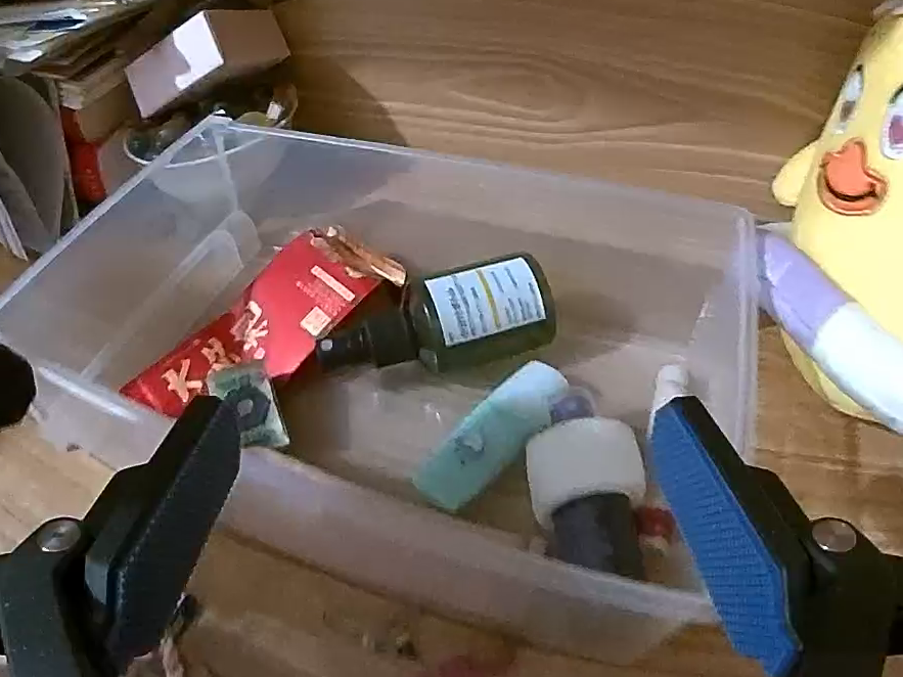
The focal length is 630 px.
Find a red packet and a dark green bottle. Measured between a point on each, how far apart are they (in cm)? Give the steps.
Red packet: at (308, 287), depth ≈ 27.6 cm
Dark green bottle: at (472, 315), depth ≈ 24.2 cm
Offset across the image ≈ 7.1 cm
Depth offset = 27.6 - 24.2 = 3.4 cm
Straight-line distance = √(offset across the image² + depth offset²) = √(7.1² + 3.4²) = 7.9 cm
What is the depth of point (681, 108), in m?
0.32
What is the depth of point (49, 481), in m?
0.23
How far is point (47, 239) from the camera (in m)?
0.35
